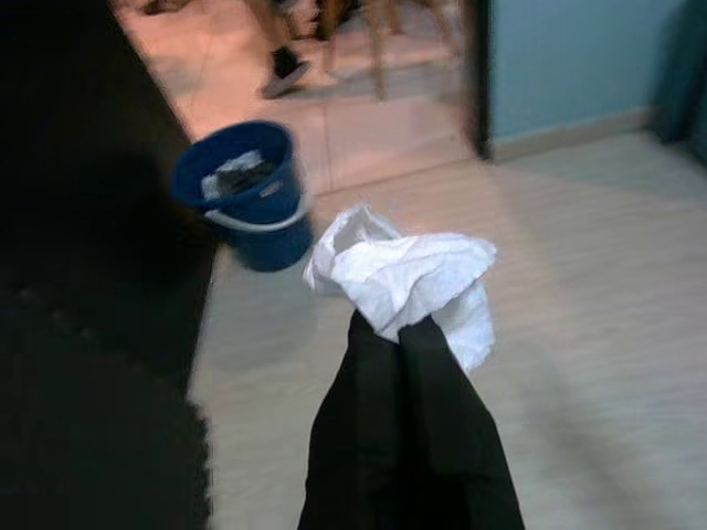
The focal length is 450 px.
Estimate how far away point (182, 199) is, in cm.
94.8
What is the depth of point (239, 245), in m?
1.065
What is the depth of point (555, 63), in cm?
102.1
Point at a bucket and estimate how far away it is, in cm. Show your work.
Location: (263, 220)
Edge pixels: (204, 139), (311, 240)
Apparent size = √((311 - 204)² + (240 - 139)²) = 147 px
Actual size ≈ 35.4 cm
Depth = focal length · actual size / apparent size = 450 · 35.4 / 147 = 108.4 cm
